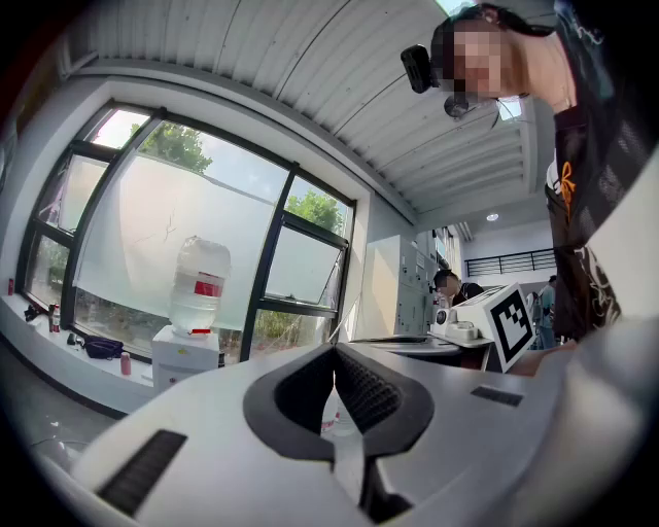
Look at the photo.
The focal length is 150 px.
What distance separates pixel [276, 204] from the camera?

4.6 feet

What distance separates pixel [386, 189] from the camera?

6.3 feet

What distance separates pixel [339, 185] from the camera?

6.0 feet

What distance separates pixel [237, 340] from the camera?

3.7 feet

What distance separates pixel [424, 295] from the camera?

5.0 feet

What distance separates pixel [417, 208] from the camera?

7.7 feet

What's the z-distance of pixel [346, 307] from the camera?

5.4 feet

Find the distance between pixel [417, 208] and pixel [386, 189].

2.8 feet

